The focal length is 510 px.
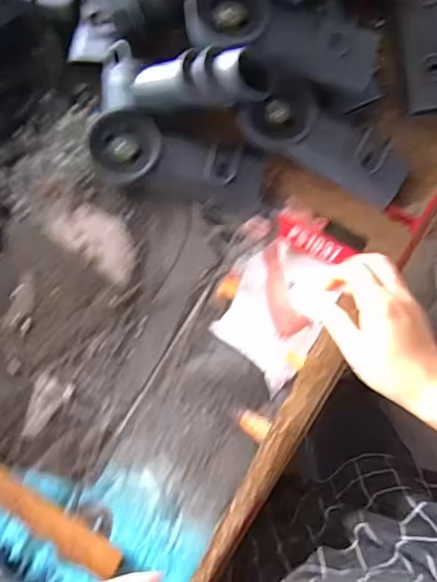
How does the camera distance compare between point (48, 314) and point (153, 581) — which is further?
point (48, 314)

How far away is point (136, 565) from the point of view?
489mm

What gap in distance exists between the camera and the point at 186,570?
484 mm

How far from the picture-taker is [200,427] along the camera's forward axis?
19.53 inches

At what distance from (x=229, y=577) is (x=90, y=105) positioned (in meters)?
0.51

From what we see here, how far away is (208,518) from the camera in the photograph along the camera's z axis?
48.8 cm

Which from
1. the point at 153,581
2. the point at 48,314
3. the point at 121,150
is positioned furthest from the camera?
the point at 48,314

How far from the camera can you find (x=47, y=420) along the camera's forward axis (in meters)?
0.52

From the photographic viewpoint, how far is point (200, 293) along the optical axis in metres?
0.51

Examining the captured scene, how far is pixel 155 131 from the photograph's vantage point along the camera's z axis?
462mm

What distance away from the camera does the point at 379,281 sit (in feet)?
1.32

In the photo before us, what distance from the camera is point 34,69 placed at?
1.637 feet

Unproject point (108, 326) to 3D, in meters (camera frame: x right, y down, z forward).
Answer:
(-0.105, 0.033, 0.515)

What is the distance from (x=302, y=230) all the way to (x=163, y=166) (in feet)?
0.48

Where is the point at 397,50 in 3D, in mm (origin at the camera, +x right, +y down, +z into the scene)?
(174, -234, 469)

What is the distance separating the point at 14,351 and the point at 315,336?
28.9 cm

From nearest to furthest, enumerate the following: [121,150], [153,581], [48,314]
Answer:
1. [153,581]
2. [121,150]
3. [48,314]

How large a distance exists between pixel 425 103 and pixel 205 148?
0.696ft

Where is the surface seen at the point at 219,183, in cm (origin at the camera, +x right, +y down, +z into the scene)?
(0.1, -9.8, 46.2)

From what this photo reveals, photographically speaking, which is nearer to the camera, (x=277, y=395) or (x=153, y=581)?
(x=153, y=581)

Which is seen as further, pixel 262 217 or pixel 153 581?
pixel 262 217

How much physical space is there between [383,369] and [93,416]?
28.0 centimetres
